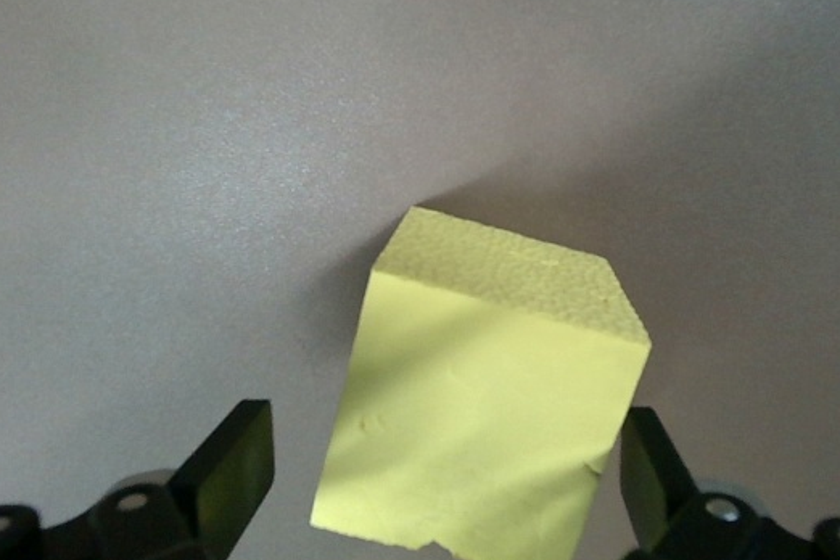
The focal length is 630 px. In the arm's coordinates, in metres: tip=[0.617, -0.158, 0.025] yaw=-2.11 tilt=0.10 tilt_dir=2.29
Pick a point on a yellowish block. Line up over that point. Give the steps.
Yellowish block: at (481, 430)
Going straight down, the gripper lands at: (447, 440)
Error right in the picture ≈ 0.011 m
Error up in the picture ≈ 0.021 m
Picture right, in the arm's axes = (cos(yaw), sin(yaw)) = (cos(-2.11), sin(-2.11)) = (-0.513, -0.858)
Picture up, in the arm's axes = (-sin(yaw), cos(yaw)) = (0.858, -0.513)
Move = error right × picture right + error up × picture up = 0.011 × (-0.513, -0.858) + 0.021 × (0.858, -0.513) = (0.012, -0.020) m
Target = tip + move = (0.617, -0.158) + (0.012, -0.020) = (0.629, -0.178) m
Distance to move = √(0.012² + (-0.020)²) = 0.023 m
Lined up before moving (within 0.02 m)? 0.023 ≥ 0.02, so no
